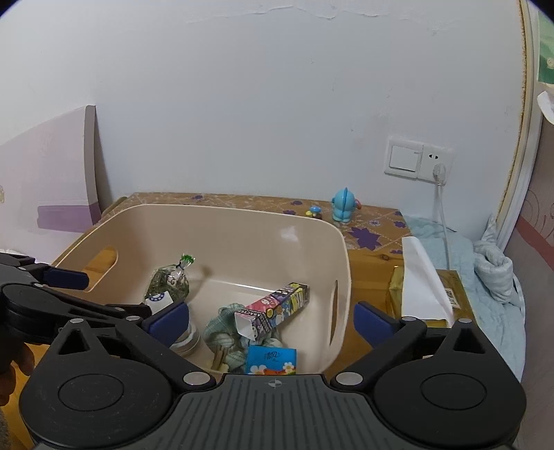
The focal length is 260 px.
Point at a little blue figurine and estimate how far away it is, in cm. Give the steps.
Pixel: (343, 202)
Opposite edges: (333, 197), (351, 213)
Apparent span = sqrt((351 - 333)^2 + (213 - 197)^2) = 24 px
Physical span ≈ 5.0 cm
Depth = focal length * physical span / apparent span = 260 * 5.0 / 24 = 54.2 cm
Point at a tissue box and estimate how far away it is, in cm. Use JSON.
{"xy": [255, 321], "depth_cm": 25.1}
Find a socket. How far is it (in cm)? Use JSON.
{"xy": [433, 155], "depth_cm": 50.2}
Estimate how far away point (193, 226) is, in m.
0.333
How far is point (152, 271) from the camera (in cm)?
37.7
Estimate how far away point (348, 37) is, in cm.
39.9
